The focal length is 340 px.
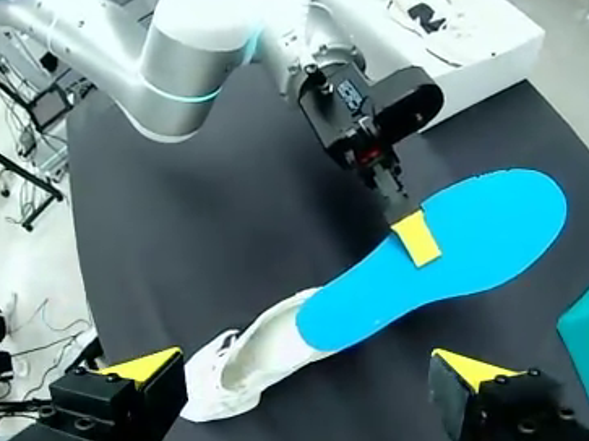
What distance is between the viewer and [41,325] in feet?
4.75

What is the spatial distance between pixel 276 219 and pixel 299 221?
0.04 m

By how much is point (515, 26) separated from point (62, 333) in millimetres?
2107

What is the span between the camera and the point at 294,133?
591 millimetres

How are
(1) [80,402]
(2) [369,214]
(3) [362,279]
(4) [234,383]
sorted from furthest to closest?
(2) [369,214] → (4) [234,383] → (3) [362,279] → (1) [80,402]

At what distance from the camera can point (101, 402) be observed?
0.06 metres

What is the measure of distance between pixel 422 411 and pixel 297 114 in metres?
0.54

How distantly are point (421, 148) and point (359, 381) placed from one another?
0.38 metres

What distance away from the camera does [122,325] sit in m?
0.53

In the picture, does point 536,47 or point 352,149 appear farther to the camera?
point 536,47

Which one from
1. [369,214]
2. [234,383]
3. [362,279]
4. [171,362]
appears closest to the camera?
[171,362]

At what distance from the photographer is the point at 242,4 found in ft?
0.95

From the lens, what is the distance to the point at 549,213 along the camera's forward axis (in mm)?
210

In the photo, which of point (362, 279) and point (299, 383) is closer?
point (362, 279)

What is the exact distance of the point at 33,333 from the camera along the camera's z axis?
56.72 inches

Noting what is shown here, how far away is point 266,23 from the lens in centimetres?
29.9

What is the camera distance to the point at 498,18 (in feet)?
1.62

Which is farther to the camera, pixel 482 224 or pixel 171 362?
pixel 482 224

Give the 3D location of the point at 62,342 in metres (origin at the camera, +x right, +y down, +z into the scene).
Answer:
(-1.213, 0.619, 1.385)

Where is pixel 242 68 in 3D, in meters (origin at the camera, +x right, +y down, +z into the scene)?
(-0.114, -0.328, 0.681)

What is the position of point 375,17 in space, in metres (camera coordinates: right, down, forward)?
(0.182, -0.473, 0.672)

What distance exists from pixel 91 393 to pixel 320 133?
0.830 feet

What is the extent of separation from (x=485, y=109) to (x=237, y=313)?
0.57m
